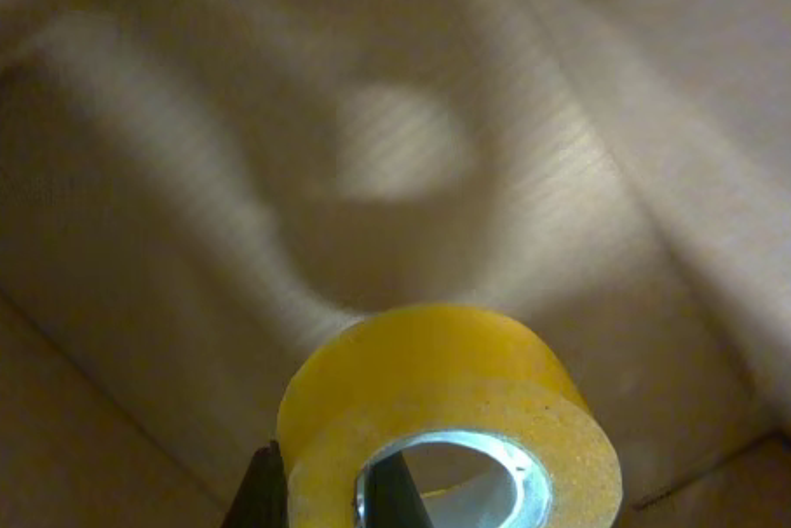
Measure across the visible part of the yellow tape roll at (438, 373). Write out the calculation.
Actual size: about 4.8 cm
Opposite edges: (281, 443), (608, 443)
Apparent size = 608 - 281 = 327 px
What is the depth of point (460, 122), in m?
0.122
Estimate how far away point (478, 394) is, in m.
0.075
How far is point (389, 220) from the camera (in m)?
0.128
